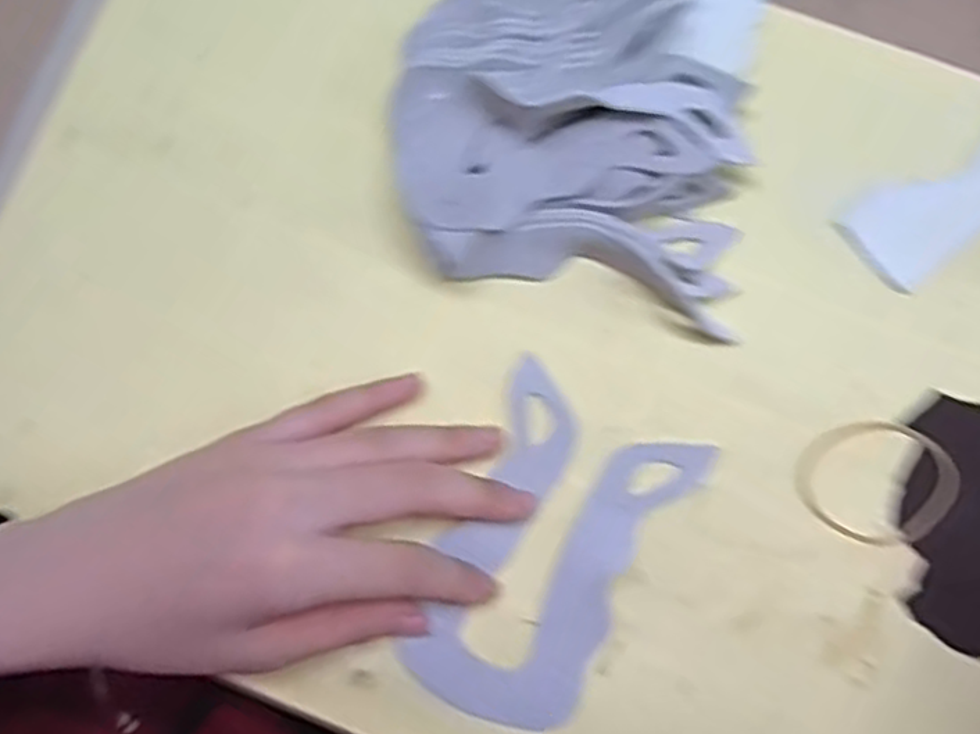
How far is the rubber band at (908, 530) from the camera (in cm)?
32.0
